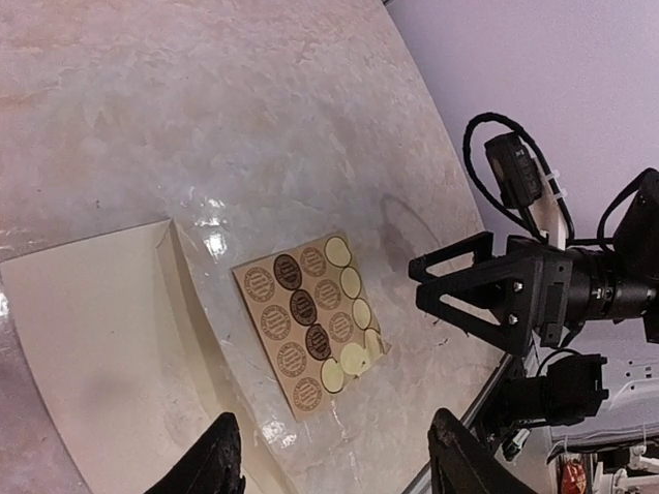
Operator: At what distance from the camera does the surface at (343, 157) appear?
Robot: I'd estimate 35.2 centimetres.
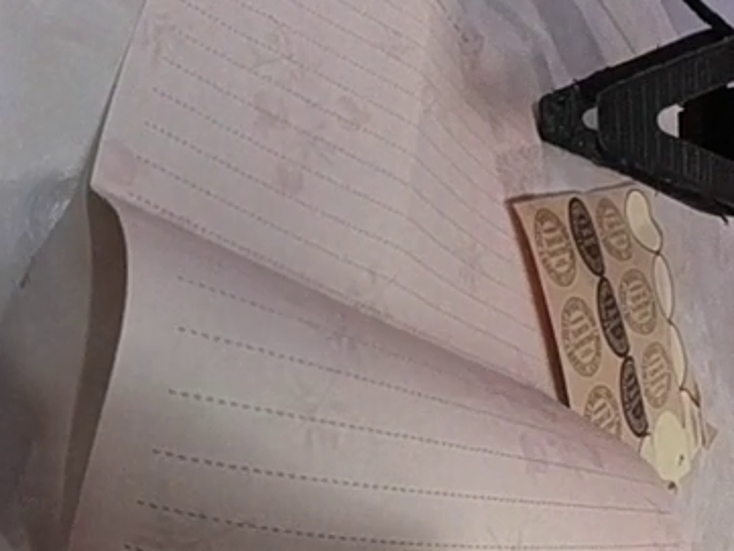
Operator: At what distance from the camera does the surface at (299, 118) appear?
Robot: I'd estimate 15.2 centimetres.
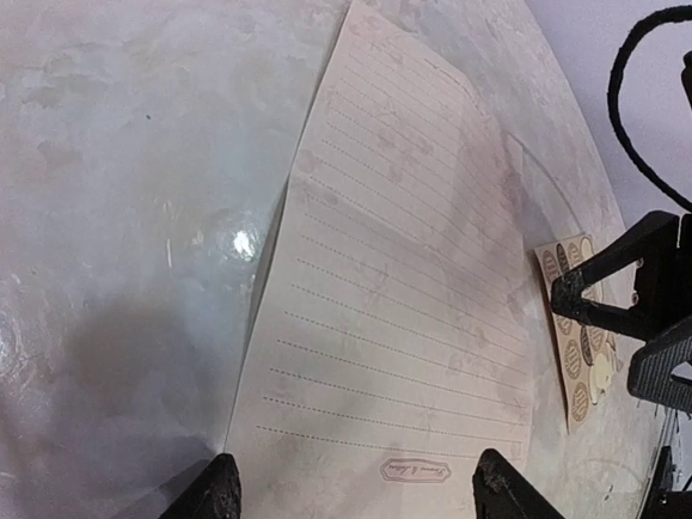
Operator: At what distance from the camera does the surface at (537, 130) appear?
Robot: I'd estimate 28.6 centimetres.
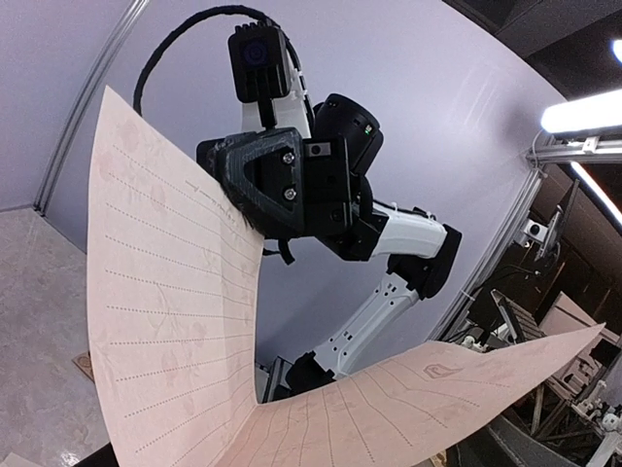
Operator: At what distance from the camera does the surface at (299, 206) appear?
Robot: I'd estimate 19.4 centimetres.
